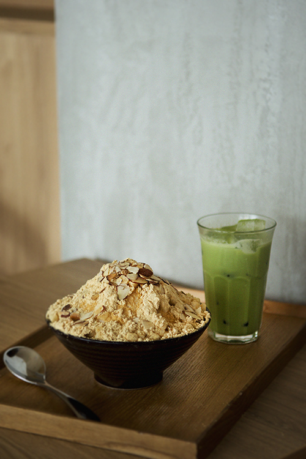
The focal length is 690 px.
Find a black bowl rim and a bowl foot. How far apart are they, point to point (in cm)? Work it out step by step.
Black bowl rim: at (130, 342), depth ≈ 63.8 cm
Bowl foot: at (131, 381), depth ≈ 68.8 cm
Offset across the image ≈ 4.7 cm
Depth offset = 68.8 - 63.8 = 5.0 cm
Total distance = √(offset across the image² + depth offset²) = √(4.7² + 5.0²) = 6.9 cm
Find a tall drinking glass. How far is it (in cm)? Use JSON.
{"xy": [235, 273], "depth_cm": 77.1}
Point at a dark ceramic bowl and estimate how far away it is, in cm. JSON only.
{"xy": [128, 358], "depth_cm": 65.0}
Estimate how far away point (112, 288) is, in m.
0.681
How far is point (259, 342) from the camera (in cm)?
79.6
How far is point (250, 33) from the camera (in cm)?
86.1
